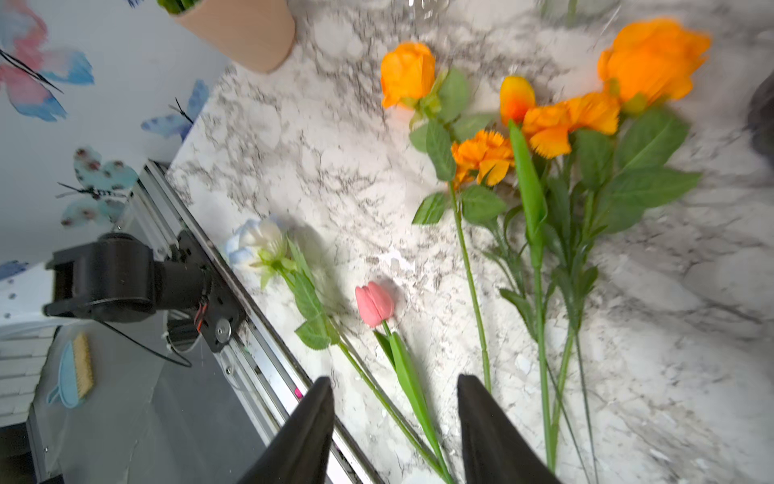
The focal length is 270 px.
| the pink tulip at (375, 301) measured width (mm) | 33 |
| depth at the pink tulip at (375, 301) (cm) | 27.4 |
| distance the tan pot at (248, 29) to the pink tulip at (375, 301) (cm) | 35.7 |
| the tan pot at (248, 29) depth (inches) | 13.6 |
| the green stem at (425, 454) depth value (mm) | 263 |
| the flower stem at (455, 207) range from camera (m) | 0.269 |
